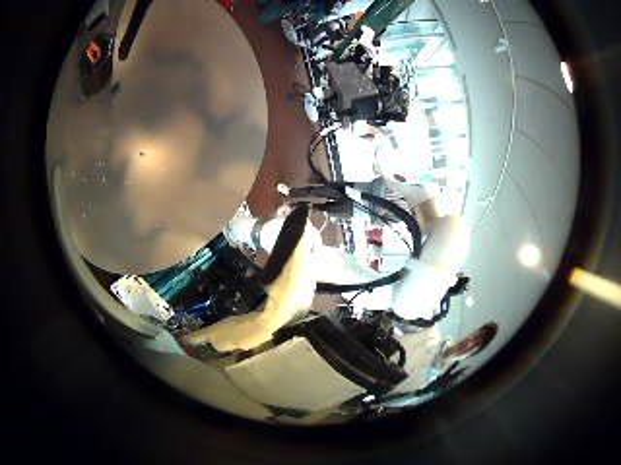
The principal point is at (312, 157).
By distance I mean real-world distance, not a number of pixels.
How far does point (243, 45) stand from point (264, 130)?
14.99 inches

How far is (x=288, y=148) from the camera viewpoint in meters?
2.056

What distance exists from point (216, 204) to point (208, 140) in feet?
0.601

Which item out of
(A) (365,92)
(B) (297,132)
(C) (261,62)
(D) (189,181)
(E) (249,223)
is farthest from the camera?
(B) (297,132)

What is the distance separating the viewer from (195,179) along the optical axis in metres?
0.314

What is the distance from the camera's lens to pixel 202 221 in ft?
1.020

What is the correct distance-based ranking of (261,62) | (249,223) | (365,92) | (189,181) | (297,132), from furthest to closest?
(297,132) → (261,62) → (249,223) → (189,181) → (365,92)

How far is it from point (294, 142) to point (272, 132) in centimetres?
47.2

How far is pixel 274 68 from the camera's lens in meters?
1.933

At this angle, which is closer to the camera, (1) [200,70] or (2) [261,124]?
(1) [200,70]

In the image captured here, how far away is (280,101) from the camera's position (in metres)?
2.001

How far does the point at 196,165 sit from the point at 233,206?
167 millimetres

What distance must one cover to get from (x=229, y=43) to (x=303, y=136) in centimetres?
209.8

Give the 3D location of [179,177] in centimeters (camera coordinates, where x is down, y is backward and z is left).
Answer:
(4.8, -27.7, 32.6)

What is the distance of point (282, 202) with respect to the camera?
1782 mm

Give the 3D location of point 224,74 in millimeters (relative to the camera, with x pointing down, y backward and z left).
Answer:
(-281, -405, 299)

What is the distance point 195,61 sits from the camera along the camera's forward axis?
1.000 ft

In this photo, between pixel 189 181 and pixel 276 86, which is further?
pixel 276 86

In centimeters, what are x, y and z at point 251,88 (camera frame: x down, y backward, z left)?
(-27.4, -51.8, 24.2)

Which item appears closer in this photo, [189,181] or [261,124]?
[189,181]

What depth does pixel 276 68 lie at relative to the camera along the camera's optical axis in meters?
1.970

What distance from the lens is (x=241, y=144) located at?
0.467m

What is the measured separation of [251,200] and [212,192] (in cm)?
111.2
